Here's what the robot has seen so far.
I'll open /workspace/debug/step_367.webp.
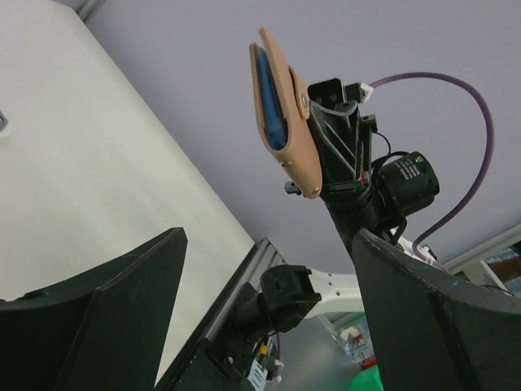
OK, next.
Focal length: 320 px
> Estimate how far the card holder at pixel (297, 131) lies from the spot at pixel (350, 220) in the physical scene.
Estimated: 19.5 cm.
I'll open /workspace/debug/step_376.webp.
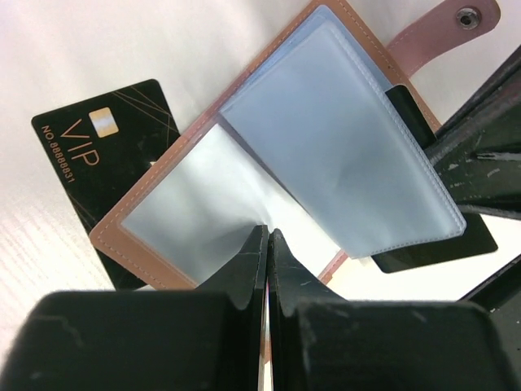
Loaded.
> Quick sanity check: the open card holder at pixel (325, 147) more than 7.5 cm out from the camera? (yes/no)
yes
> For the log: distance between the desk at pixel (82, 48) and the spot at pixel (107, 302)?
About 13.3 cm, straight-line.
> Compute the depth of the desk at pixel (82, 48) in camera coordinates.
Around 12.9 cm.
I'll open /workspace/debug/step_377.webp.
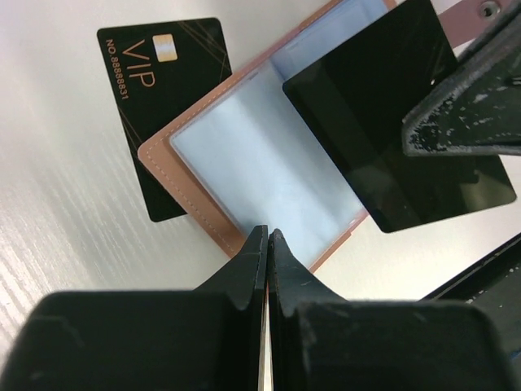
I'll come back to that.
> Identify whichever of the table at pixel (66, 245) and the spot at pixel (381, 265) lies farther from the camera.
I think the spot at pixel (381, 265).
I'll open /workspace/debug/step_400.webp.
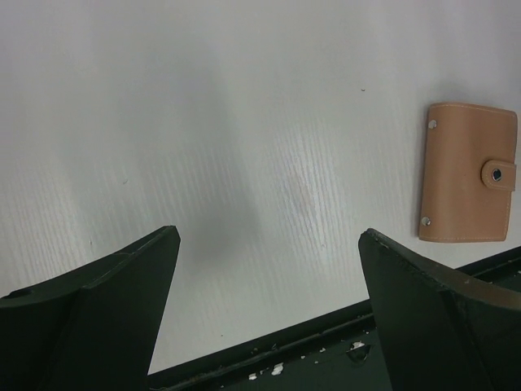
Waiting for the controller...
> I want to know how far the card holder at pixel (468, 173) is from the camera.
Somewhere near 23.8 cm.
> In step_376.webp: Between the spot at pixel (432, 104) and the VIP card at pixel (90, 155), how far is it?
The distance is about 17.5 cm.
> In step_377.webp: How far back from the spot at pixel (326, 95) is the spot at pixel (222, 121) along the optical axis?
Looks like 2.1 cm.
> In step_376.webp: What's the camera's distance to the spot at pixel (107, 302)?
It's 3.4 cm away.
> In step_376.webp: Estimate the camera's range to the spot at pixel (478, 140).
It's roughly 10.6 cm from the lens.
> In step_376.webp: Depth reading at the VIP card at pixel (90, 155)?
Estimated at 13.5 cm.
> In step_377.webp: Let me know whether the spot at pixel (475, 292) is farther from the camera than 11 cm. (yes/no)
yes
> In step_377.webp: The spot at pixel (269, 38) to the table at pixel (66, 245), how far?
About 13.4 cm apart.
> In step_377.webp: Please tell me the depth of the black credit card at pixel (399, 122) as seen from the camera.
Roughly 11.8 cm from the viewpoint.
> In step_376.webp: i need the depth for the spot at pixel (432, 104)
17.4 cm or so.
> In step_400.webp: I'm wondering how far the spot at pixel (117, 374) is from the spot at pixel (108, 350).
Best guess: 1.1 cm.
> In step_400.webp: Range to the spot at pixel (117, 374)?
About 9.3 cm.
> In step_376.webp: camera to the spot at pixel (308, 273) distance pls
Estimated at 9.2 cm.
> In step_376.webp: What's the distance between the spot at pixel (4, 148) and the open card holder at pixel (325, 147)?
I'd say 12.9 cm.
